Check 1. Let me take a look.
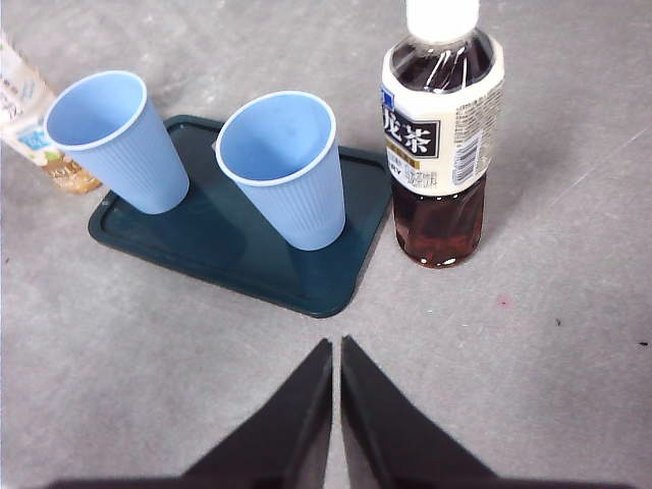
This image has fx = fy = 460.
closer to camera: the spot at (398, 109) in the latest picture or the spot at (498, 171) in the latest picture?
The spot at (398, 109) in the latest picture.
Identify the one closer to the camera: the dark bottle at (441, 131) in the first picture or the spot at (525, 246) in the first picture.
The dark bottle at (441, 131) in the first picture.
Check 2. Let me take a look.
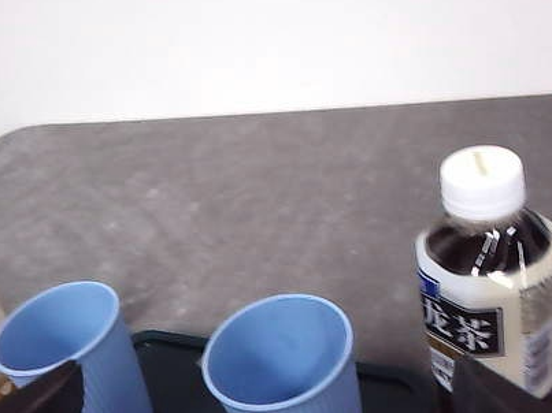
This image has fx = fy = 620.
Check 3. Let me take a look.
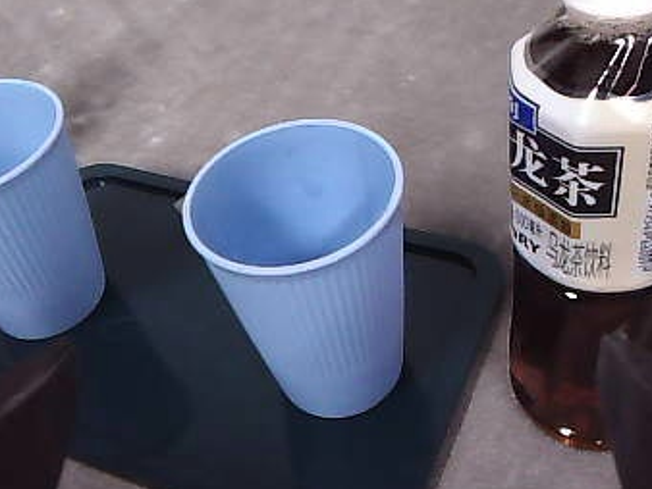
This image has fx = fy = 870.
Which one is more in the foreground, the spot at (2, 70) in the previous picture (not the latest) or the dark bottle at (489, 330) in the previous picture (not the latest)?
The dark bottle at (489, 330) in the previous picture (not the latest).
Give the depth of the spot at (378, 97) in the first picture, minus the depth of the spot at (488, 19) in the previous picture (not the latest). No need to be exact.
-214 mm.
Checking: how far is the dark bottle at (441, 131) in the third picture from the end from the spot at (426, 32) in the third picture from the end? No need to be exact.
Roughly 48 mm.
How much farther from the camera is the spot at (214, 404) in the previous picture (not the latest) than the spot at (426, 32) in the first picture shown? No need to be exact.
242 mm.
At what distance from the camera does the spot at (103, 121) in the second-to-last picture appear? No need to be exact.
Roughly 966 mm.
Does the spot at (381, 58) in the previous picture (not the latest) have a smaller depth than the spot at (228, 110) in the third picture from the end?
No.
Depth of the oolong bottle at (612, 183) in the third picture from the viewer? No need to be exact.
Roughly 244 mm.
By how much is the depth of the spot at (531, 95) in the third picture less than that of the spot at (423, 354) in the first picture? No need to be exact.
86 mm.
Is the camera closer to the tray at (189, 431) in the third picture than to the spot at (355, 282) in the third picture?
No.
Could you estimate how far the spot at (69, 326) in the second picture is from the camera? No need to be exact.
Roughly 432 mm.
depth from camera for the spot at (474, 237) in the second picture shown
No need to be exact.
Roughly 245 mm.
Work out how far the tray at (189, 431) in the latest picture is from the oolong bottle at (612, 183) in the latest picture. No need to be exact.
Roughly 218 mm.
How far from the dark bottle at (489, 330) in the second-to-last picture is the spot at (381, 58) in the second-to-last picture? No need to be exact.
Roughly 542 mm.
